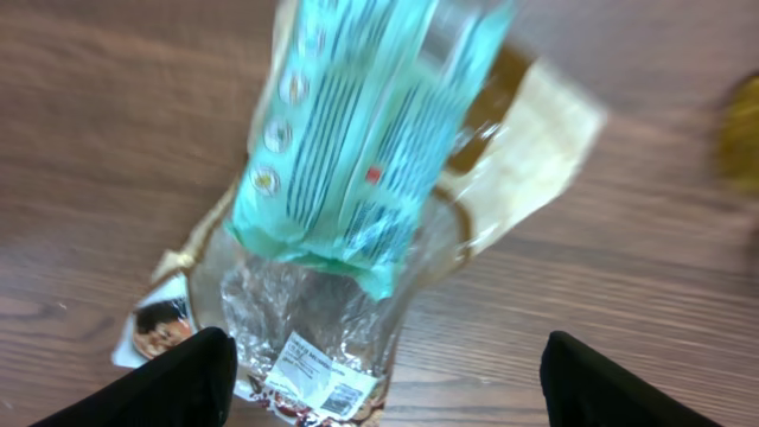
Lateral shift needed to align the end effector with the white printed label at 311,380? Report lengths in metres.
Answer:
It's 0.034 metres left.
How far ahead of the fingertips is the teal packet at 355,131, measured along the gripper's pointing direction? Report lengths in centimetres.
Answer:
Something like 7.1 centimetres.
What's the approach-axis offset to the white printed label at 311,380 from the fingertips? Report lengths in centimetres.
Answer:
Around 6.4 centimetres forward.
